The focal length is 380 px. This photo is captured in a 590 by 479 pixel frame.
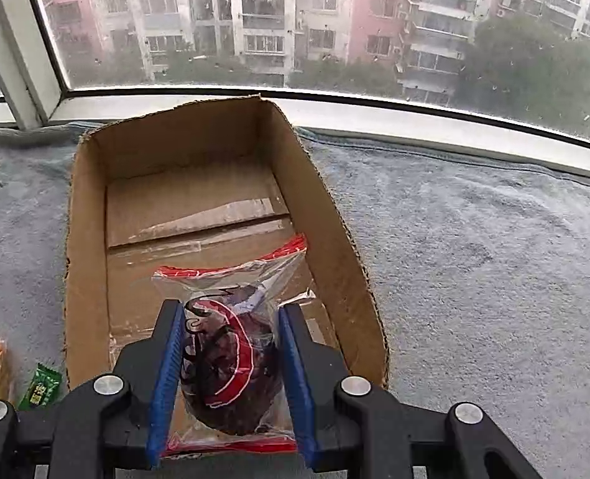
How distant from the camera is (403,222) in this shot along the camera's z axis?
1.072 ft

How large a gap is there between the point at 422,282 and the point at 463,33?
24.3 centimetres

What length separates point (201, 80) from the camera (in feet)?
1.24

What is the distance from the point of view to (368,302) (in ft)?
0.70

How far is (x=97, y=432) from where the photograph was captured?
6.0cm

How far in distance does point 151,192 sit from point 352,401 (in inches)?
11.50

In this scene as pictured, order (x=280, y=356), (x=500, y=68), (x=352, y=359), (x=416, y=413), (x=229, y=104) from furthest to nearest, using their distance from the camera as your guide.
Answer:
1. (x=500, y=68)
2. (x=229, y=104)
3. (x=352, y=359)
4. (x=280, y=356)
5. (x=416, y=413)

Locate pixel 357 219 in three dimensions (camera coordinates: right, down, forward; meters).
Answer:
(0.053, -0.017, 0.325)

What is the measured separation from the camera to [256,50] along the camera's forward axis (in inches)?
13.77

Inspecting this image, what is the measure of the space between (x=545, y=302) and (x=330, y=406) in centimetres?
30.3

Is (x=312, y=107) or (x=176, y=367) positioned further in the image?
(x=312, y=107)

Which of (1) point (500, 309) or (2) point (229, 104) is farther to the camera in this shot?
(2) point (229, 104)

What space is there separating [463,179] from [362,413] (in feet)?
1.12

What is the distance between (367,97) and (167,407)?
377 mm

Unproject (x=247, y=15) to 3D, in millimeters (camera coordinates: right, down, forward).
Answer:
(-38, -212, 318)

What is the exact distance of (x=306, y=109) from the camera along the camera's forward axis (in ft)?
1.26

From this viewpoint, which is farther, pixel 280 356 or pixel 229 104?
pixel 229 104

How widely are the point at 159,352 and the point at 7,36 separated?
391 mm

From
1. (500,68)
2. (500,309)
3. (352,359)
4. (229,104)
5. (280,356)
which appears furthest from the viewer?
(500,68)

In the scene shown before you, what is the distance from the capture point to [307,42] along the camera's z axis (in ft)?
1.12

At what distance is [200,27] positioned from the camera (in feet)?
1.07

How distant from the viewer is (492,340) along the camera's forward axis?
0.27 metres

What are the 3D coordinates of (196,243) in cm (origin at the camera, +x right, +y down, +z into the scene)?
(-7.7, 0.3, 29.5)
